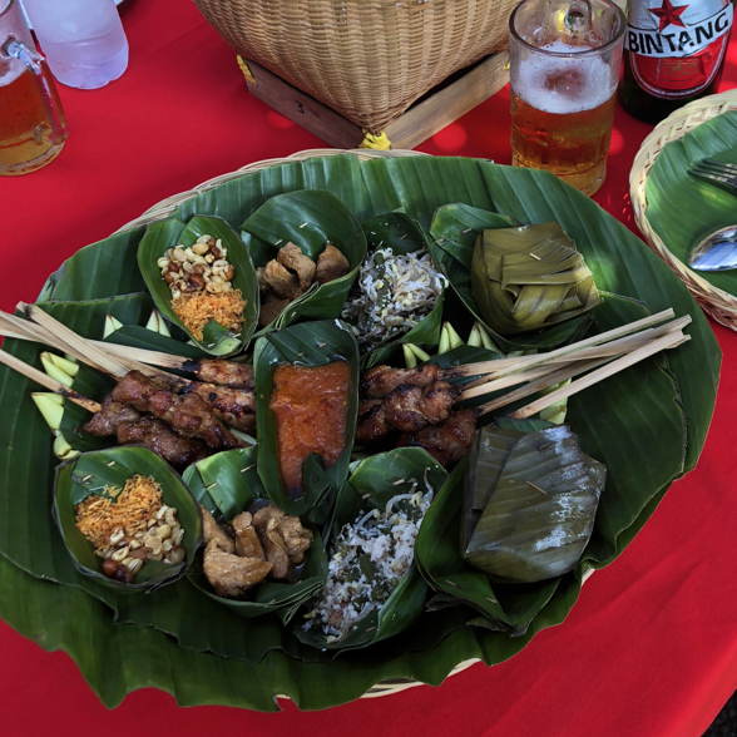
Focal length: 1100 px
Quick sanity check: the woven rattan basket at (256, 167) more than 1 m out from the camera? (Y/N)
N.
Estimate the distance from the camera to the folded banana leaf packet at (529, 503). No need to be exact.
0.58 m.
How do the wooden stand at (405, 124) and the bamboo skewer at (602, 374) compare, which is closer to the camera?
The bamboo skewer.
camera to point (246, 386) distance pls
No need to be exact.
0.67 m.
In this image, is point (84, 578) over 1 m away from the camera? (Y/N)
N.
Point (642, 469) or point (496, 78), which one's closer?
Point (642, 469).
